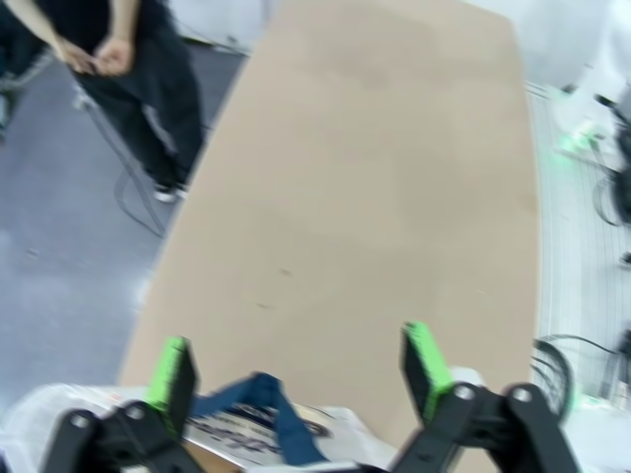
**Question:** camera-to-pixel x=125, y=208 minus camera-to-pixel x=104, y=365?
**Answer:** 0.231 meters

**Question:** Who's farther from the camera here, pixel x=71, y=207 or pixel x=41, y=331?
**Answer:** pixel x=71, y=207

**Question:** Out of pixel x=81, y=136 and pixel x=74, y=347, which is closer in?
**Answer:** pixel x=74, y=347

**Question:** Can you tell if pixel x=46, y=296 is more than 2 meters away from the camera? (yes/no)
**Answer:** no

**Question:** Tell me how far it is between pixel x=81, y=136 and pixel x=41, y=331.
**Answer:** 0.825 meters

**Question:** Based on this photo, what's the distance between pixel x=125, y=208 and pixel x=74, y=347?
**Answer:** 0.522 meters

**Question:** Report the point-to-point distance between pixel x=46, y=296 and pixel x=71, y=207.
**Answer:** 0.354 meters

